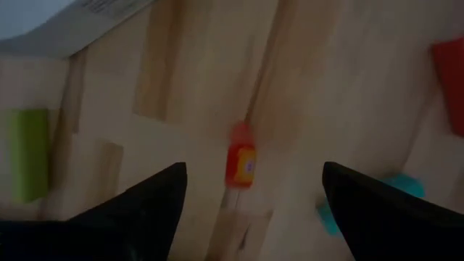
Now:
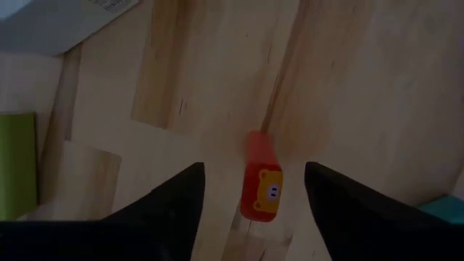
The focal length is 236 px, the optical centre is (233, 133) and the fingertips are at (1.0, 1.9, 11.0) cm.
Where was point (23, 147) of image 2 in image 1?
[36, 140]
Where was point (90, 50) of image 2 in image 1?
[95, 53]
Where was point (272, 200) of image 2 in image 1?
[248, 173]
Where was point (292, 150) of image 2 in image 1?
[271, 136]
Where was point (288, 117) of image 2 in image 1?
[268, 109]
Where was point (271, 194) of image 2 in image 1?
[247, 169]
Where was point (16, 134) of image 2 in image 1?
[30, 128]
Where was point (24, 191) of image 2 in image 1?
[37, 179]
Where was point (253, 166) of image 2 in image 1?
[234, 147]
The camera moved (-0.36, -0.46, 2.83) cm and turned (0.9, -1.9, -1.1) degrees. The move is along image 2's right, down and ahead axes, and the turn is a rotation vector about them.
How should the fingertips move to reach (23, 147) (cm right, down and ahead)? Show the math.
Same point in image 1: (36, 140)
Lens distortion: small
Corrected for the turn = (36, 140) rotated by (-0.9, 1.9, 1.1) degrees = (49, 140)
Parallax in x = 49 - 23 = 26 px
Pixels from centre = 49 - 233 = -184 px
Depth = (focal length * move right - pixels from centre * move ahead) / parallax = (236 * (-0.36) - (-184) * 2.83) / 26 = (-84.96 - (-520.72)) / 26 = 435.76 / 26 = 16.8 cm
Right of the camera ≈ -15.2 cm
Down from the camera ≈ 1.1 cm
From the fingertips = (right, down, depth) - fingertips = (-15.2, 1.1, 16.8) - (1.0, 1.9, 11.0) = (-16.2, -0.8, 5.8) cm
Between the fingers? no
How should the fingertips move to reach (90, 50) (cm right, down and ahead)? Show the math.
Same point in image 1: (95, 53)
Lens distortion: small
Corrected for the turn = (95, 53) rotated by (-0.9, 1.9, 1.1) degrees = (107, 56)
Parallax in x = 107 - 90 = 17 px
Pixels from centre = 107 - 233 = -126 px
Depth = (focal length * move right - pixels from centre * move ahead) / parallax = (236 * (-0.36) - (-126) * 2.83) / 17 = (-84.96 - (-356.58)) / 17 = 271.62 / 17 = 16.0 cm
Right of the camera ≈ -9.9 cm
Down from the camera ≈ -5.7 cm
From the fingertips = (right, down, depth) - fingertips = (-9.9, -5.7, 16.0) - (1.0, 1.9, 11.0) = (-10.9, -7.6, 5.0) cm
Between the fingers? no
